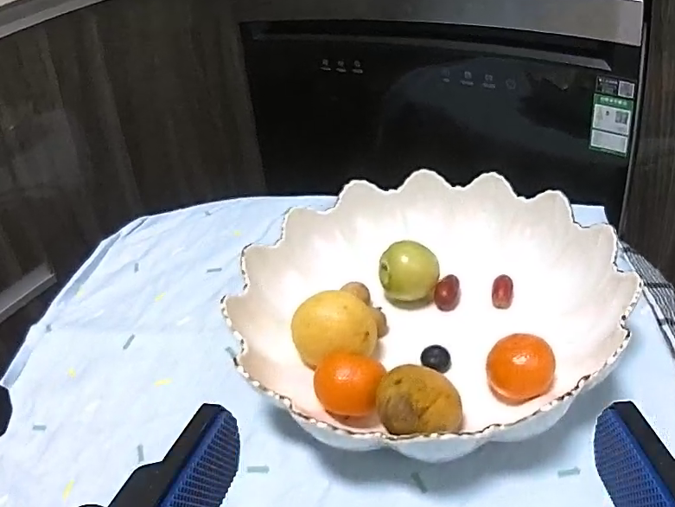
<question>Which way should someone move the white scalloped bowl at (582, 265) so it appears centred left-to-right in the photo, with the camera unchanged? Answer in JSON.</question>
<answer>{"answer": "left"}</answer>
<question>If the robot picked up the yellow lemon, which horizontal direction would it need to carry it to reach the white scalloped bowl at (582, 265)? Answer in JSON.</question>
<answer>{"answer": "right"}</answer>
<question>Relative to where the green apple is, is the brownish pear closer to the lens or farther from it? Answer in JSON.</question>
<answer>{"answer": "closer"}</answer>
